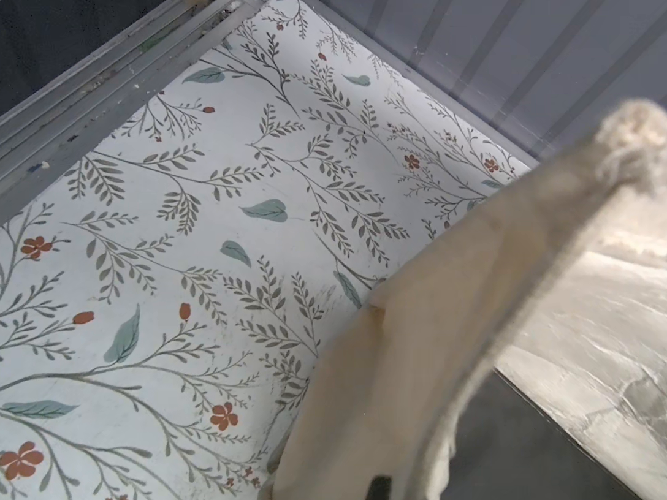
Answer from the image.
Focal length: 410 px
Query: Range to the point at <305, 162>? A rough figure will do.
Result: The range from the camera to the point at <305, 162> is 34 centimeters.
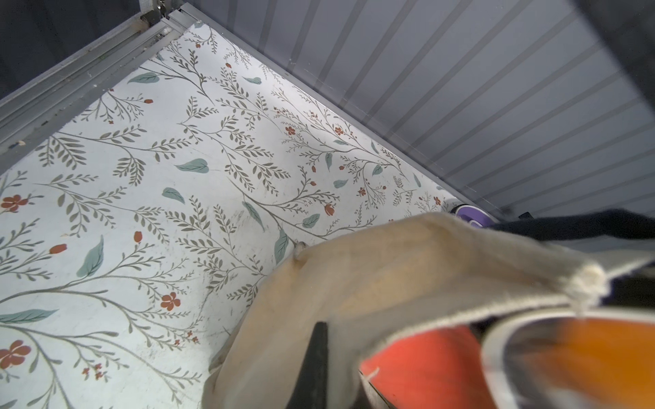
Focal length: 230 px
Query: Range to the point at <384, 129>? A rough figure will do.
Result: The range from the camera to the point at <384, 129> is 47 centimeters.
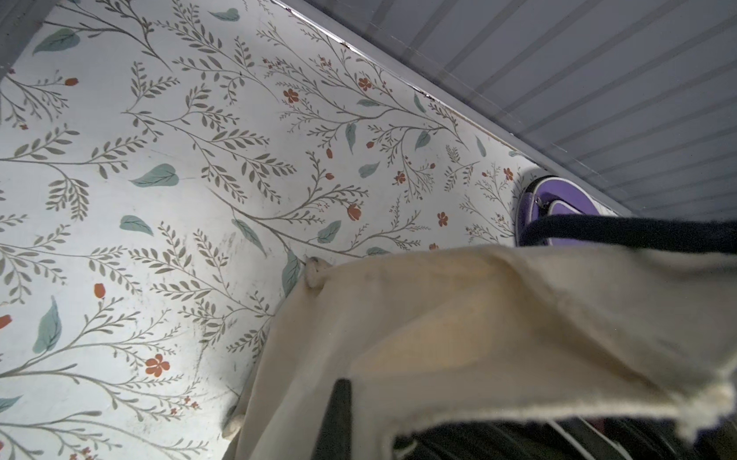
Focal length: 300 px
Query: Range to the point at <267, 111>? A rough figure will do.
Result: The range from the camera to the point at <267, 111> is 28 centimeters.
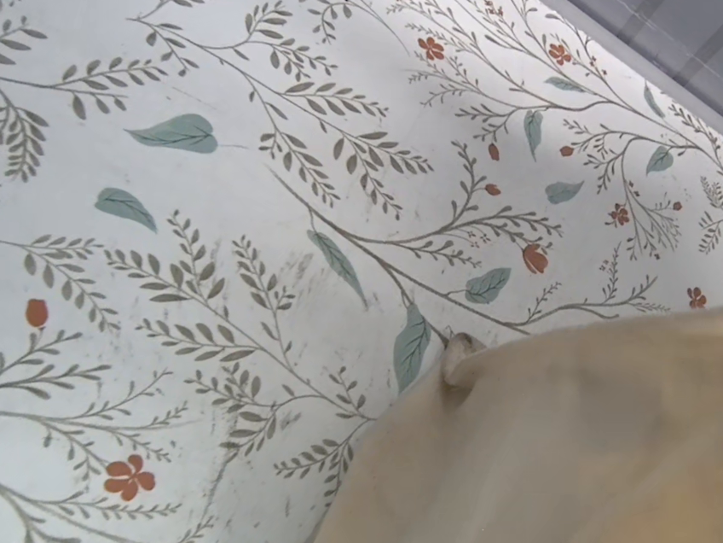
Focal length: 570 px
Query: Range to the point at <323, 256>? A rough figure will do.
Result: The range from the camera to the point at <323, 256> is 28 centimeters.
